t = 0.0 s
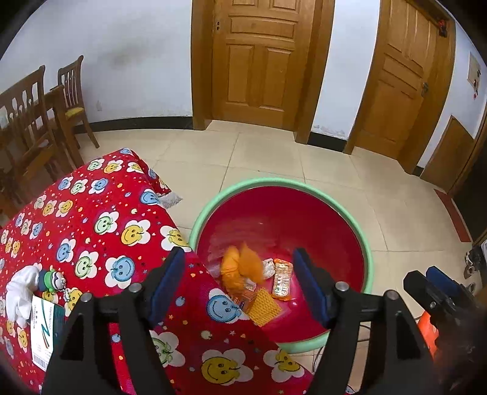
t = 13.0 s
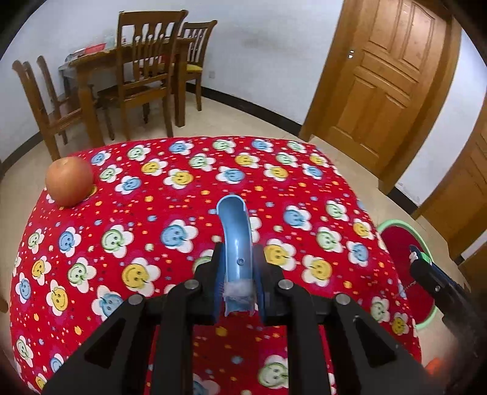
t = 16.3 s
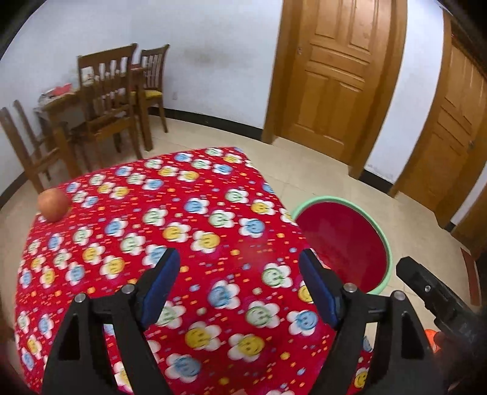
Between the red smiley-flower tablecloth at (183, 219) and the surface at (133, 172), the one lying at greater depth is the surface at (133, 172).
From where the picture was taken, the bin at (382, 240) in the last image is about 32.0 cm away.
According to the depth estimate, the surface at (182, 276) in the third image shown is 21.8 cm from the camera.
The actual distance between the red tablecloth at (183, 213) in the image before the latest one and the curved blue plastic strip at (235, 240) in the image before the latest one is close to 11.0 cm.
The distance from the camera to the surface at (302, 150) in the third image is 168.8 cm.
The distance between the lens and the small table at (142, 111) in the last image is 119.6 cm.
